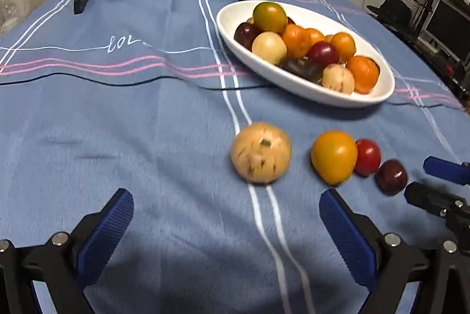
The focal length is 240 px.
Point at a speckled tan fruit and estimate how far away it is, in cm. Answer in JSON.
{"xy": [260, 154], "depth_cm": 15.0}
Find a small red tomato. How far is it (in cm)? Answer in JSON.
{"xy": [369, 152], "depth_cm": 16.9}
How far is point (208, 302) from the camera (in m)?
0.101
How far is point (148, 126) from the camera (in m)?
0.185
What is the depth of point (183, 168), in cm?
16.4
